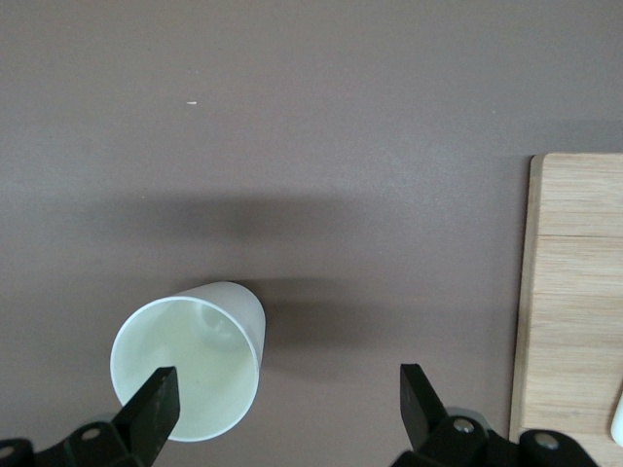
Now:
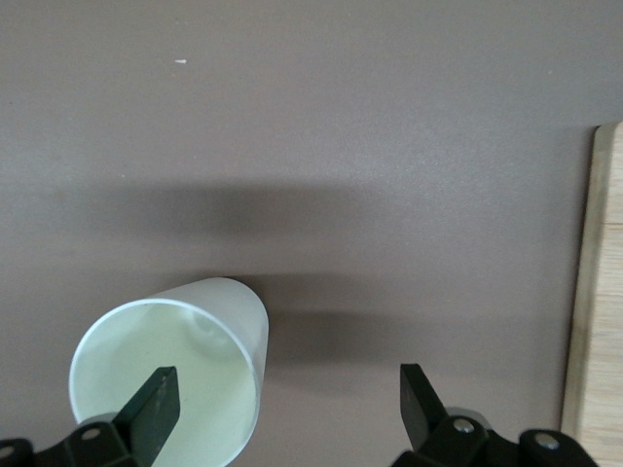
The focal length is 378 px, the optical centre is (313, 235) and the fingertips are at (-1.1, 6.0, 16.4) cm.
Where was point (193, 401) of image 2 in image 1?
[203, 382]
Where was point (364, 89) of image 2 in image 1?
[343, 126]
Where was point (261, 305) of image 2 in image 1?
[260, 307]
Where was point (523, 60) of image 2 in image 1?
[472, 103]
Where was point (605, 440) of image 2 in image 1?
[544, 413]
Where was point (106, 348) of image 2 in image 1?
[137, 339]
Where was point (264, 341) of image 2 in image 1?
[261, 336]
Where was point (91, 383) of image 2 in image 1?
[126, 368]
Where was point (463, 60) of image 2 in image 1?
[423, 102]
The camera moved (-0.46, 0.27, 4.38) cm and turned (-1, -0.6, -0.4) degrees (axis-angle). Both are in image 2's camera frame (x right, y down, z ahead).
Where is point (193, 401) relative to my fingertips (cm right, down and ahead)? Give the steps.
Match in image 1: (203, 382)
Lens distortion: small
With the camera's turn undone = (203, 382) rotated by (1, 0.6, 0.4) degrees = (207, 373)
Disparity in y = 373 - 401 = -28 px
Pixels from centre = 373 - 235 = 138 px
Depth = (focal length * move down - pixels from centre * move ahead) / disparity = (378 * 0.27 - 138 * 4.38) / (-28) = (102.06 - 604.44) / (-28) = -502.38 / (-28) = 17.9 cm
Right of the camera ~ -5.8 cm
Down from the camera ~ 8.0 cm
From the fingertips = (right, down, depth) - fingertips = (-5.8, 8.0, 17.9) - (-1.1, 6.0, 16.4) = (-4.7, 2.0, 1.5) cm
Between the fingers? no
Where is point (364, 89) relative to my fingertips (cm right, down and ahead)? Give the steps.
Match in image 1: (343, 126)
Lens distortion: small
With the camera's turn undone = (343, 126) rotated by (1, 0.6, 0.4) degrees = (348, 119)
Disparity in y = 119 - 89 = 30 px
Pixels from centre = 119 - 235 = -116 px
Depth = (focal length * move down - pixels from centre * move ahead) / disparity = (378 * 0.27 - (-116) * 4.38) / 30 = (102.06 - (-508.08)) / 30 = 610.14 / 30 = 20.3 cm
Right of the camera = (x - centre x) * depth / focal length = (364 - 313) * 20.3 / 378 = 2.7 cm
Down from the camera = (y - centre y) * depth / focal length = (89 - 235) * 20.3 / 378 = -7.8 cm
From the fingertips = (right, down, depth) - fingertips = (2.7, -7.8, 20.3) - (-1.1, 6.0, 16.4) = (3.8, -13.8, 3.9) cm
Between the fingers? no
